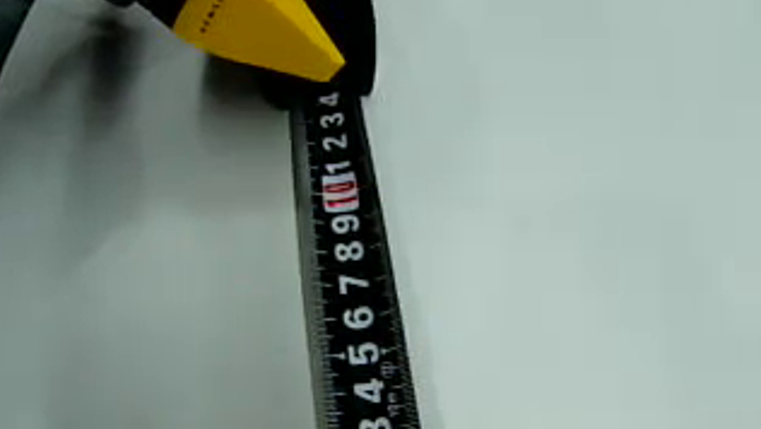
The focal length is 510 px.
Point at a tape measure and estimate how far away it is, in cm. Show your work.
Pixel: (364, 384)
Edges: (310, 331), (400, 316)
Size in pixels = sqrt((400 - 310)**2 + (331 - 316)**2) = 91 px
True size ~ 2.3 cm
Depth = focal length * true size / size in pixels = 510 * 2.3 / 91 = 12.9 cm
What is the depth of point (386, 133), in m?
0.173
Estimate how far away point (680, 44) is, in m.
0.195
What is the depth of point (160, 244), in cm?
15.7
